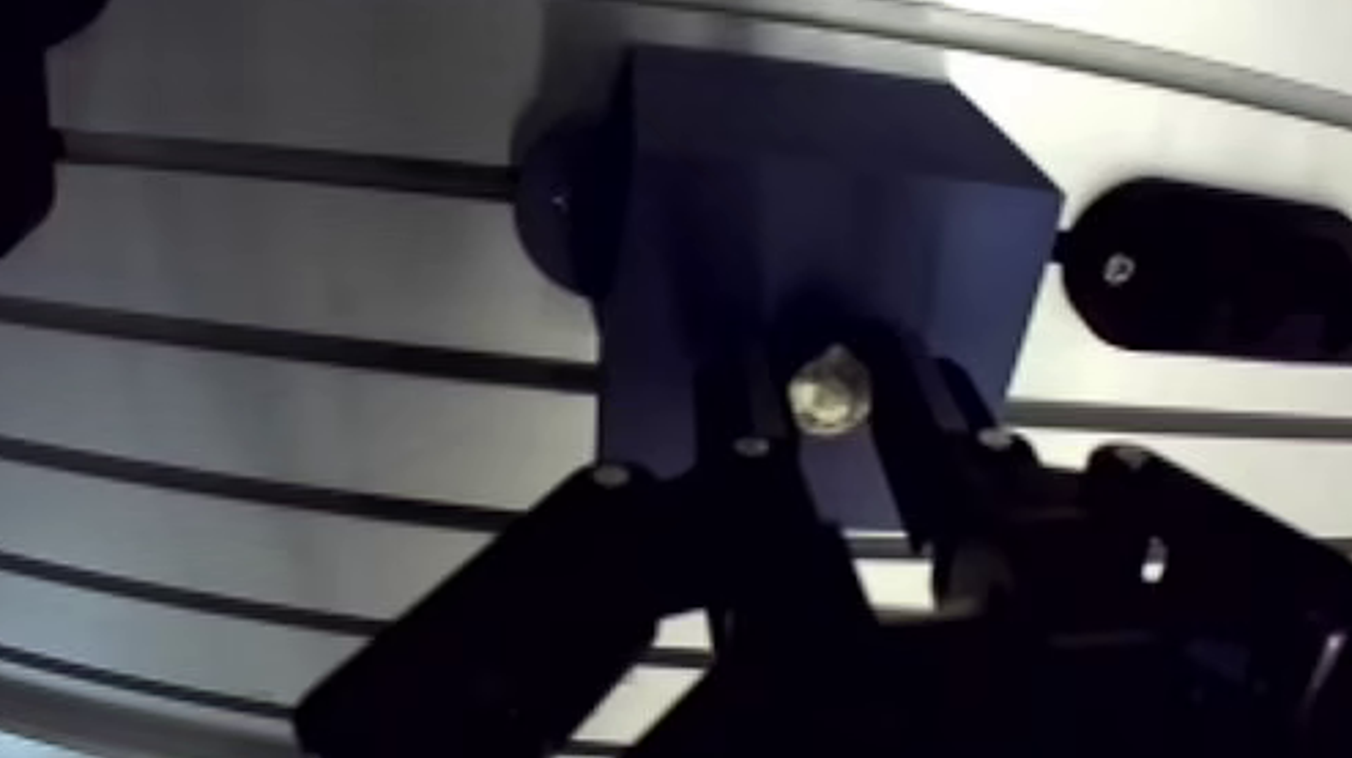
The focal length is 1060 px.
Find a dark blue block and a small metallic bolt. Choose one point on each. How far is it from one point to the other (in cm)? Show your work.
Dark blue block: pixel (838, 203), depth: about 17.0 cm
Small metallic bolt: pixel (830, 387), depth: about 17.4 cm
Offset in the image plane: about 3.0 cm
Depth offset = 17.4 - 17.0 = 0.4 cm
Distance = sqrt(offset in the image plane^2 + depth offset^2) = sqrt(3.0^2 + 0.4^2) = 3.0 cm
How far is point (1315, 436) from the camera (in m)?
0.284
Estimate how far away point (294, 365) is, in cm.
26.3
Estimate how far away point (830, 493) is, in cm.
19.2
